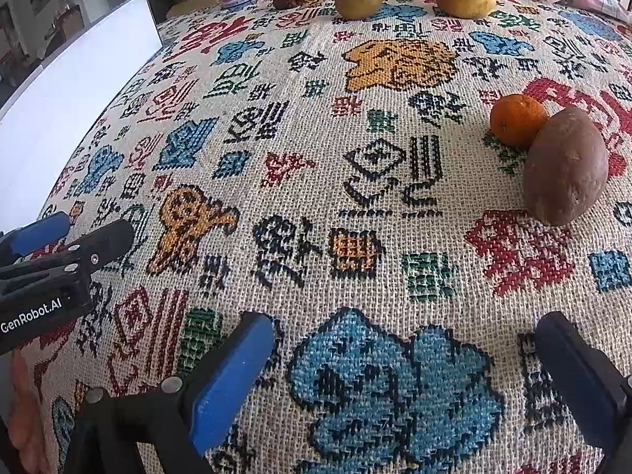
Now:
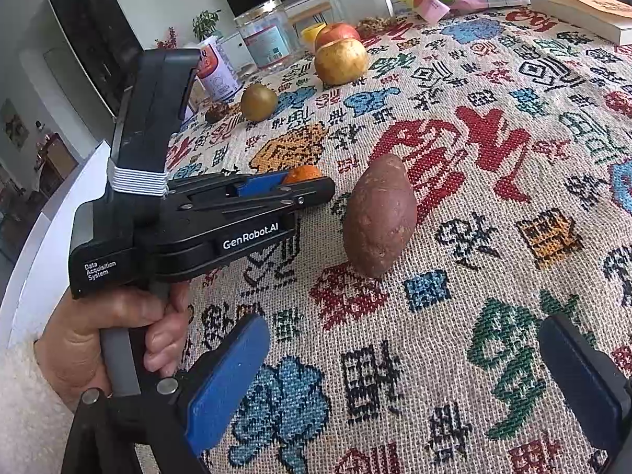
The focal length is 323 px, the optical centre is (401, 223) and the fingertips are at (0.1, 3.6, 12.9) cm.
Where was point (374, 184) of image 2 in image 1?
[581, 122]
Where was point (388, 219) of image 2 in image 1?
[596, 165]
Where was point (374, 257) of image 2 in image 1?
[570, 200]
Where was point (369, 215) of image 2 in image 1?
[579, 151]
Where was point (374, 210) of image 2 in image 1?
[583, 148]
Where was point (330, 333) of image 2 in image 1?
[504, 301]
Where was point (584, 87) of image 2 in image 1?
out of view
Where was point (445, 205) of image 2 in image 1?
[615, 183]
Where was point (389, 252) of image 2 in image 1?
[583, 205]
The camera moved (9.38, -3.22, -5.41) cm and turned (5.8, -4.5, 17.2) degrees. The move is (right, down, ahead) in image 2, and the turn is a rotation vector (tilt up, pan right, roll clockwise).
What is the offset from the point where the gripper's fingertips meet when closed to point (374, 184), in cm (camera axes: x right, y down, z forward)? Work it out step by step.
Same point in image 1: (581, 122)
Lens distortion: too large to triangulate
Depth by eye ≈ 17.5 cm
Right of the camera = (x - centre x) * depth / focal length = (374 - 401) * 17.5 / 323 = -1.5 cm
Down from the camera = (y - centre y) * depth / focal length = (184 - 223) * 17.5 / 323 = -2.1 cm
Offset = (right, down, depth) - fingertips = (-1.5, -2.1, 17.5) - (0.1, 3.6, 12.9) = (-1.6, -5.7, 4.6) cm
Is that point where the fingertips would close? no
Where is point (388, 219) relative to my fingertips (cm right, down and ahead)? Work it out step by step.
Same point in image 1: (596, 165)
Lens distortion: too large to triangulate
Depth by eye ≈ 16.7 cm
Right of the camera = (x - centre x) * depth / focal length = (388 - 401) * 16.7 / 323 = -0.7 cm
Down from the camera = (y - centre y) * depth / focal length = (219 - 223) * 16.7 / 323 = -0.2 cm
Offset = (right, down, depth) - fingertips = (-0.7, -0.2, 16.7) - (0.1, 3.6, 12.9) = (-0.8, -3.8, 3.8) cm
Is that point where the fingertips would close? no
